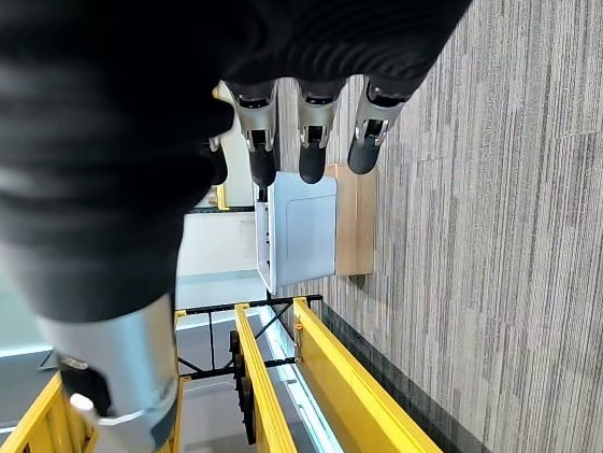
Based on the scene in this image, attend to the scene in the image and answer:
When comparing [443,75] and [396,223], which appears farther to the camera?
[396,223]

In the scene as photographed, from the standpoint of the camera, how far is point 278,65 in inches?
3.04

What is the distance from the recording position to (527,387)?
0.711m

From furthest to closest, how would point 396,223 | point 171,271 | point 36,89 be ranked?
point 396,223
point 171,271
point 36,89

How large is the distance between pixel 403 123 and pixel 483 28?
32.9cm

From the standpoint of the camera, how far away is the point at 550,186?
2.115 feet

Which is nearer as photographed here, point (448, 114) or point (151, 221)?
point (151, 221)

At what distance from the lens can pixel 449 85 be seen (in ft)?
2.874

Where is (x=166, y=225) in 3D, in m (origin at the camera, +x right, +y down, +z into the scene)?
(-0.025, 0.000, 0.061)

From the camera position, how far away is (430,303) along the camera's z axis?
990 mm

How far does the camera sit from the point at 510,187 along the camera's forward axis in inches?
28.56

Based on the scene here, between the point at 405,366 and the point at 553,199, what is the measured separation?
0.719 meters

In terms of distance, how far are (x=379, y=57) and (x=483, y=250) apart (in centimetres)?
83.3

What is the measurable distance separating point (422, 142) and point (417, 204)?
17.9 cm

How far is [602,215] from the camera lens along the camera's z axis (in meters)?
0.565

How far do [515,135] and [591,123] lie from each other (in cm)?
14.3

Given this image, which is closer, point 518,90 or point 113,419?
point 113,419

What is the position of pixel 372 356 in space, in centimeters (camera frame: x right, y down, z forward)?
(28.2, 52.0, 135.0)

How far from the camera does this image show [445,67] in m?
0.885

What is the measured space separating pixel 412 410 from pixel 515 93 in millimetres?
963

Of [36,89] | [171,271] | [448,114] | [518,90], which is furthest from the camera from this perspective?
[448,114]

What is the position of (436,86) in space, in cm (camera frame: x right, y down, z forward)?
(35.7, -36.8, 91.6)

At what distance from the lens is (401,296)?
3.699 ft
